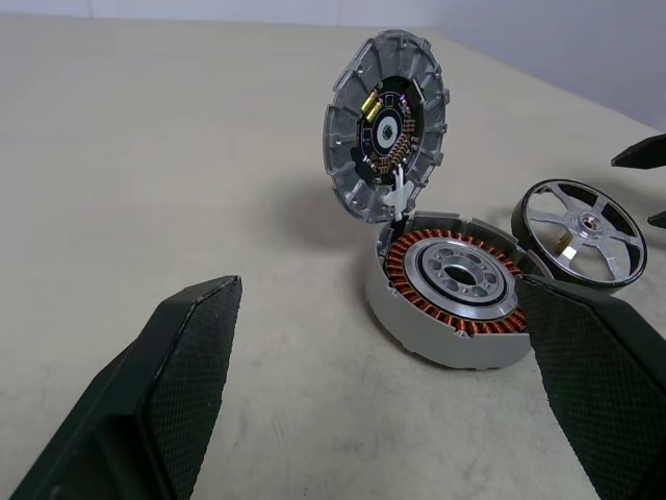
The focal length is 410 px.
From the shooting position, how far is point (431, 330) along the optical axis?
0.13m

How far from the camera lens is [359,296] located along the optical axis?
0.16 metres

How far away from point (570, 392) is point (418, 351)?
0.07m

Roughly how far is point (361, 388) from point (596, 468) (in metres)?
0.07

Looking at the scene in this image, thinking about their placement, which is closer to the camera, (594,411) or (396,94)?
(594,411)

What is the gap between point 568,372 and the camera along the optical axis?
0.254 feet

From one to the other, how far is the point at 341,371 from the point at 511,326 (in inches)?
2.35

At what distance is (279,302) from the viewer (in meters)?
0.15

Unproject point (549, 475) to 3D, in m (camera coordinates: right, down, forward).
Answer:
(0.061, 0.060, 0.110)

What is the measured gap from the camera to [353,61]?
5.20 inches

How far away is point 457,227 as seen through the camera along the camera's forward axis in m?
0.18

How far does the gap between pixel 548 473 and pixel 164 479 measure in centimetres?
10.3

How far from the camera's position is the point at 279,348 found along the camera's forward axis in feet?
0.45

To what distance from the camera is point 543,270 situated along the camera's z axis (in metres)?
0.16

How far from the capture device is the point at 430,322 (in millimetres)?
133

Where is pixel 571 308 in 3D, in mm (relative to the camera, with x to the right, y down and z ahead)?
(46, 10, 77)

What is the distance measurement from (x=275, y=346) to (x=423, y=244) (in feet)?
0.23

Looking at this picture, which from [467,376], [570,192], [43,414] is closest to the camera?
[43,414]

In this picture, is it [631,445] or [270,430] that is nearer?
[631,445]

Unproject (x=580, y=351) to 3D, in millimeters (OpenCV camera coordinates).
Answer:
(46, 18, 74)

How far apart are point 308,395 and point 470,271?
0.08 m

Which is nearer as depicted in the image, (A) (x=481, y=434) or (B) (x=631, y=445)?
(B) (x=631, y=445)

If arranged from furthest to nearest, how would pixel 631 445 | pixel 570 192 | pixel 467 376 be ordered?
pixel 570 192 > pixel 467 376 > pixel 631 445
